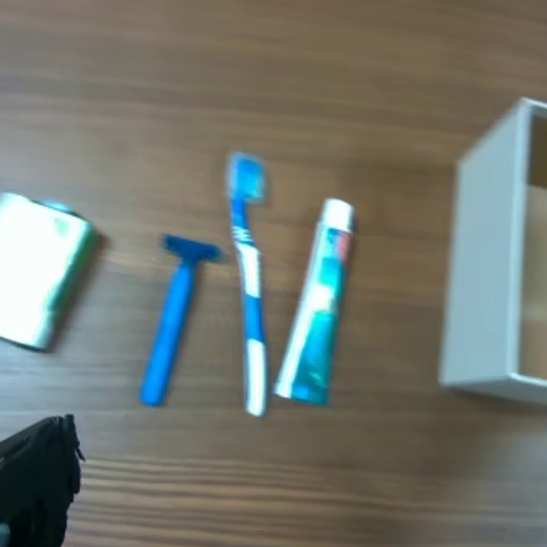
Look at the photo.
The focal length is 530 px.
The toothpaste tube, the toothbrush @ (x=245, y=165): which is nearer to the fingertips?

the toothpaste tube

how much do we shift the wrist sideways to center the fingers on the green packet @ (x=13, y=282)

19.8 cm to the left

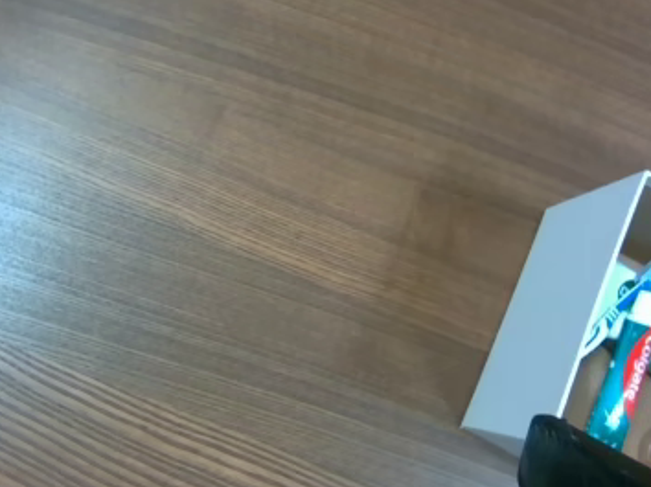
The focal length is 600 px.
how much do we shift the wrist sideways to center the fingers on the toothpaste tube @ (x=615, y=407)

25.9 cm to the right

